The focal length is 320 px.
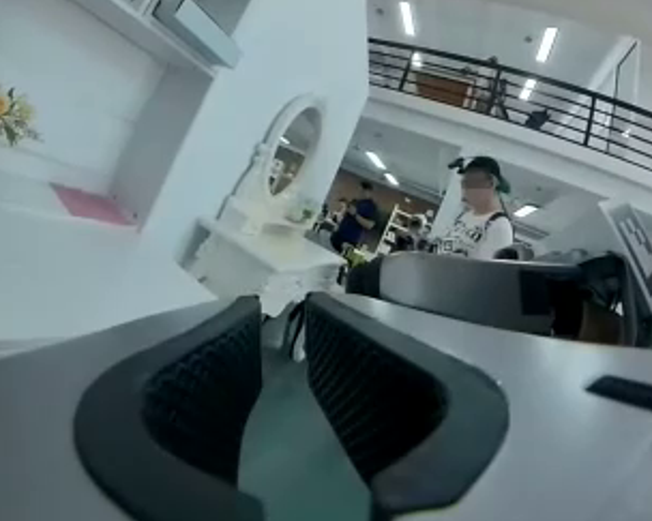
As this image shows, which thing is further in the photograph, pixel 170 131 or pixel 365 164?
pixel 365 164

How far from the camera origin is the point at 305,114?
182.0cm

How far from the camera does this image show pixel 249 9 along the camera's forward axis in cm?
74.6

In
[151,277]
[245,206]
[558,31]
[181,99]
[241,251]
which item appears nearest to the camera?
[151,277]

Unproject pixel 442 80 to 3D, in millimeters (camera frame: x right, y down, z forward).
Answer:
(1849, -2547, 4256)

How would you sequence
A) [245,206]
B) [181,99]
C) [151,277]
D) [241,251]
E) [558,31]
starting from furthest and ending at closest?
[558,31] → [245,206] → [241,251] → [181,99] → [151,277]

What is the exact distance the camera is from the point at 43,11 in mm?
451

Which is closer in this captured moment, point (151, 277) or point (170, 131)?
point (151, 277)

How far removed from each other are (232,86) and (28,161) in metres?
0.857

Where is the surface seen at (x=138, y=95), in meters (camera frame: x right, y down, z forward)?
(-0.611, -0.505, 0.840)

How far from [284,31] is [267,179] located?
0.781m

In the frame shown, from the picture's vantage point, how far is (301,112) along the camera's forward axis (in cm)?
176.5

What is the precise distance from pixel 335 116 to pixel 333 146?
10.18 inches

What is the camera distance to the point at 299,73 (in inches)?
61.09

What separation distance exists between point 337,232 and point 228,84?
3.217m

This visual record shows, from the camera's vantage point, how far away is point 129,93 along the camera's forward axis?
2.657 ft

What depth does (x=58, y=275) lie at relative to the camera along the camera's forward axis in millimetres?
500

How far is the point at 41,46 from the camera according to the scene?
1.650 feet

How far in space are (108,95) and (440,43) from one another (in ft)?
20.477

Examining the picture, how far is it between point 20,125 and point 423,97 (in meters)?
4.622

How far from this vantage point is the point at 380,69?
4.509 meters

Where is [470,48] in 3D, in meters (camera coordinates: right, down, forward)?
(2.807, -3.601, 4.864)
